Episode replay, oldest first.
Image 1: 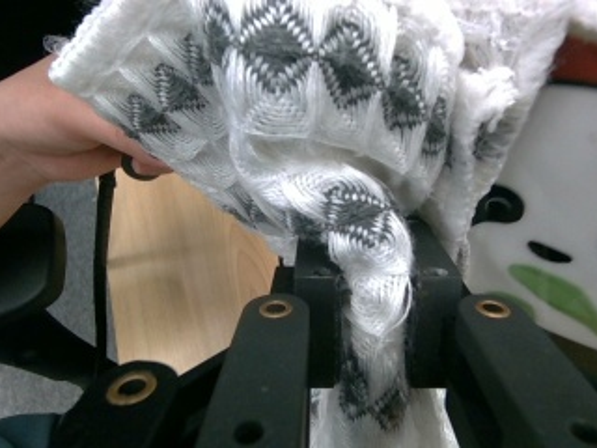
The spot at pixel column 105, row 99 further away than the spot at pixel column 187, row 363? no
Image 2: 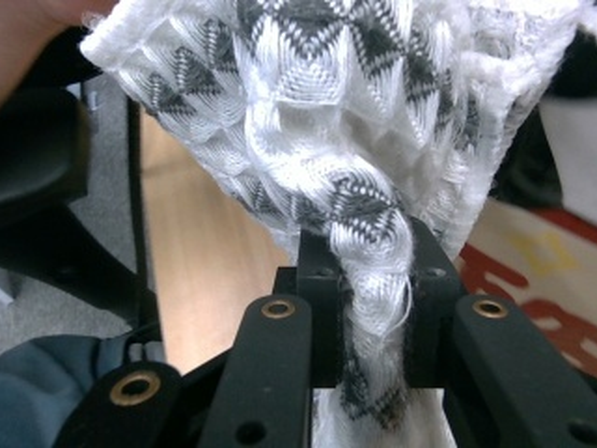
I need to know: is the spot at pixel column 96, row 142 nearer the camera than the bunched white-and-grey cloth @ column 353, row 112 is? no
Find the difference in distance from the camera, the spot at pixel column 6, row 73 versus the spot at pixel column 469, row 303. 15.7 centimeters
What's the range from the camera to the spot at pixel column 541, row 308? 13.3 centimeters
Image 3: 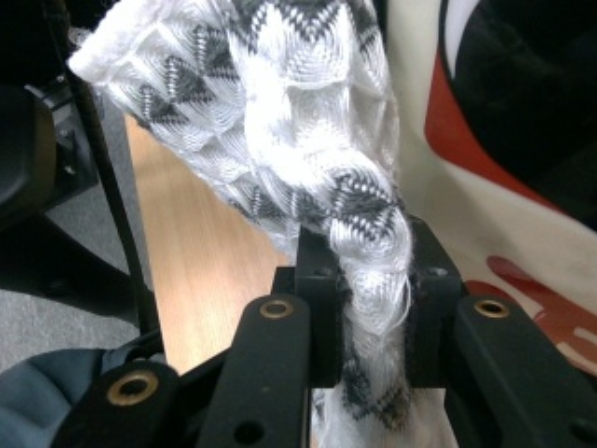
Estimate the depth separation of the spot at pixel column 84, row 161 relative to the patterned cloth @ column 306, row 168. 115.9 centimeters
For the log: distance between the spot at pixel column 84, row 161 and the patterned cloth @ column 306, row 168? 132.9 centimeters
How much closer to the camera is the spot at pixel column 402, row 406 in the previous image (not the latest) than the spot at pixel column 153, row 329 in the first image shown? 27.8 centimeters
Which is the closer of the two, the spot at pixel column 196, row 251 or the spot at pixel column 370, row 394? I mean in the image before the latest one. the spot at pixel column 370, row 394
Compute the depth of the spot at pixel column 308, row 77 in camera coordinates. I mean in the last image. 7.4 centimeters
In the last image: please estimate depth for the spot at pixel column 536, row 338 6.1 centimeters
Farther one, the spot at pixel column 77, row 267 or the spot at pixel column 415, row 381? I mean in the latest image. the spot at pixel column 77, row 267
